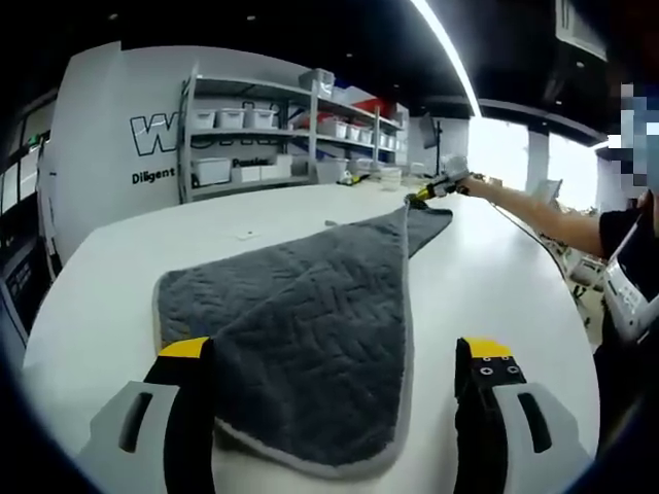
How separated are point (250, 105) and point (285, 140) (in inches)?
29.51

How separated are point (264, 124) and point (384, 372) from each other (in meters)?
2.509

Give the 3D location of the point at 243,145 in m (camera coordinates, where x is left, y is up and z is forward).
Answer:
(1.157, 1.303, 2.429)

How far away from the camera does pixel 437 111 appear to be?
180.94 inches

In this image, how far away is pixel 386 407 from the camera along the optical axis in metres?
0.105

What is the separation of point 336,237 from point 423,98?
5807 mm

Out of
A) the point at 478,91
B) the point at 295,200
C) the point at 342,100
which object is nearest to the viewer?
the point at 295,200

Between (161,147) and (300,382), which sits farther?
(161,147)

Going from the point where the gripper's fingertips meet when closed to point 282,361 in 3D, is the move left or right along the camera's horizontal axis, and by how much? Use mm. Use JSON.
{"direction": "left", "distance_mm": 33}

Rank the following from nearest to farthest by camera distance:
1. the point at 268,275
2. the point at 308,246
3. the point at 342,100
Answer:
the point at 268,275, the point at 308,246, the point at 342,100

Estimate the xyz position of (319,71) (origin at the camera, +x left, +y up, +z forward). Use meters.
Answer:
(0.184, 2.333, 2.215)

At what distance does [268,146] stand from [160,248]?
9.215ft

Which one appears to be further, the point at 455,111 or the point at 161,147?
the point at 455,111

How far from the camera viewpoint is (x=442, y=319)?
0.192 m

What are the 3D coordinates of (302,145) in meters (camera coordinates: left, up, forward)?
(0.479, 1.547, 3.067)

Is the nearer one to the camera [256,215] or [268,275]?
[268,275]

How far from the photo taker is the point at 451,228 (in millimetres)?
509

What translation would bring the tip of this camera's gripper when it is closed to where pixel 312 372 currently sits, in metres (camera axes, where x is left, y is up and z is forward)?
(0.012, -0.034, 0.006)

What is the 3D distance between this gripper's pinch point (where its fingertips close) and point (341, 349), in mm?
40

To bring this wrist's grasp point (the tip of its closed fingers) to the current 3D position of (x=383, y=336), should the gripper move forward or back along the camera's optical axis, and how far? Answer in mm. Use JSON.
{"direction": "forward", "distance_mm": 44}

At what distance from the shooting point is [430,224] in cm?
49.4

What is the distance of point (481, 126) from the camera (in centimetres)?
402.2

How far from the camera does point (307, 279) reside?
22.1 cm

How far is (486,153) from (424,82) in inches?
93.94

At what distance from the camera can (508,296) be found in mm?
217

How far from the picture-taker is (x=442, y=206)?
83.4cm

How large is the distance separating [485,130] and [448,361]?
6.217 meters
